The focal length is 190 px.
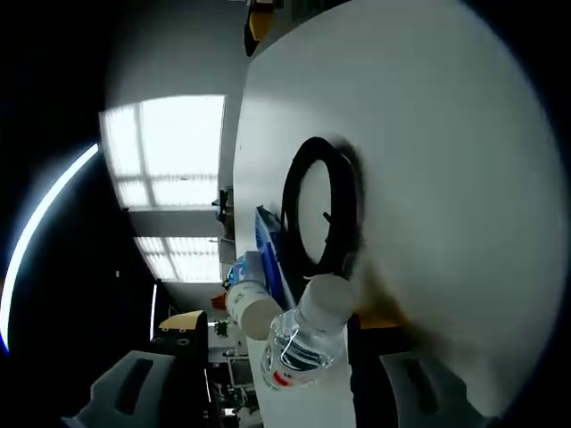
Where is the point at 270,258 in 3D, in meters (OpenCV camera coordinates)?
(-0.018, 0.047, 0.271)

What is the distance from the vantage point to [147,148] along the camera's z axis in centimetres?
203.2

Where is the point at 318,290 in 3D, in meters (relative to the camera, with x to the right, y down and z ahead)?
(0.021, 0.037, 0.103)

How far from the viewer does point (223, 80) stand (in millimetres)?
1596

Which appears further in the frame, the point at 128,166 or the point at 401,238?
the point at 128,166

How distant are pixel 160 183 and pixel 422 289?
3.39 m

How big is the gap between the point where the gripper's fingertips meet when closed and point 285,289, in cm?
11.0

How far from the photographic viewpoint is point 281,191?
0.31 m

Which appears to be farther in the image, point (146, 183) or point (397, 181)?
point (146, 183)

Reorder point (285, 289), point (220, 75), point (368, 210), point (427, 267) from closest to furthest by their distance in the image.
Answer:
1. point (427, 267)
2. point (368, 210)
3. point (285, 289)
4. point (220, 75)

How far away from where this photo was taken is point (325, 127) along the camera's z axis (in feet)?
0.56

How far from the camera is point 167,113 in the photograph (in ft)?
5.68

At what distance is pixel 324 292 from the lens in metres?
0.10

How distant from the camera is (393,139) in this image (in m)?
0.09

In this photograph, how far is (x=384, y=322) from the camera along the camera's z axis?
91mm

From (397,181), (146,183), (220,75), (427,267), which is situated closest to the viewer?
(427,267)

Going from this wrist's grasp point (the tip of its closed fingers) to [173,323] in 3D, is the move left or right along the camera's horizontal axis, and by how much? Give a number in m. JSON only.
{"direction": "left", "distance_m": 0.063}

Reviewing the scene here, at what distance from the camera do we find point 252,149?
0.68 m

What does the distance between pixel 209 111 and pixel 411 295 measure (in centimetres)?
253.0

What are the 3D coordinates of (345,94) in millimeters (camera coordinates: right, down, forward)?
(55, -116, 130)

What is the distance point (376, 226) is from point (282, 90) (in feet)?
1.08

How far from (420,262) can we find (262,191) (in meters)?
0.42

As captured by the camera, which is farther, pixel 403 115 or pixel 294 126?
pixel 294 126

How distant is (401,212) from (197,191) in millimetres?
3306

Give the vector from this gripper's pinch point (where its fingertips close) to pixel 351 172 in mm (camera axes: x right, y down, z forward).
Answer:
(53, -89, 3)

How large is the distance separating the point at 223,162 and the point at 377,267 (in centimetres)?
280.9

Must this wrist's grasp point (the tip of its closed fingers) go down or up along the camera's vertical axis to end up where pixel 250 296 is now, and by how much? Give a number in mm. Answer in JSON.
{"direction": "down", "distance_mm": 39}
